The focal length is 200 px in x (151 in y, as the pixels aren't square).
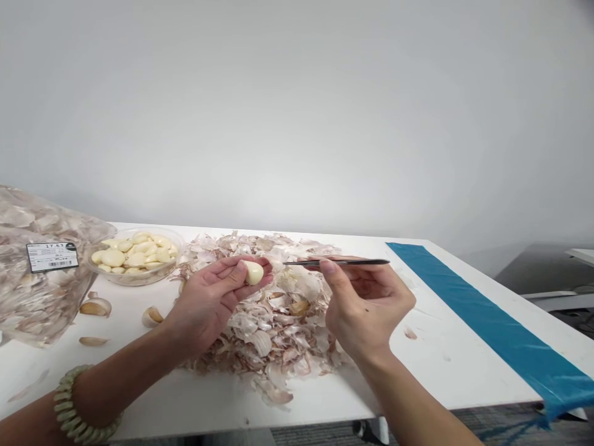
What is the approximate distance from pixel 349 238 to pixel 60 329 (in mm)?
594

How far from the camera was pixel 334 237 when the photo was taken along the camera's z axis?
561 millimetres

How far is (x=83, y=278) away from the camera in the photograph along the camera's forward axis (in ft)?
0.652

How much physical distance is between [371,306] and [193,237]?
351 millimetres

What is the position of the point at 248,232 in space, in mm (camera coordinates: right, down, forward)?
(-122, 31, 472)

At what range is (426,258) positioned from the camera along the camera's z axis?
1.965 feet

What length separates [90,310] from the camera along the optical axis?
0.193 m

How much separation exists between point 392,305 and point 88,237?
1.286 ft

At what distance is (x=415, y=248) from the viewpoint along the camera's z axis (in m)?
0.631

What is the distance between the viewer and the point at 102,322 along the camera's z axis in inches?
7.61

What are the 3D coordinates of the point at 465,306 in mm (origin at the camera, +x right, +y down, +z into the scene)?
(297, 205, 455)

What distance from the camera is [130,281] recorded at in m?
0.232

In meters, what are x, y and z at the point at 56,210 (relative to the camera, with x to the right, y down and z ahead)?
(-0.345, -0.024, 0.203)

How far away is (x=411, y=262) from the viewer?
562 millimetres

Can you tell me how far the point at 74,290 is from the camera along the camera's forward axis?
0.602ft

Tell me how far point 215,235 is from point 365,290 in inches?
13.20
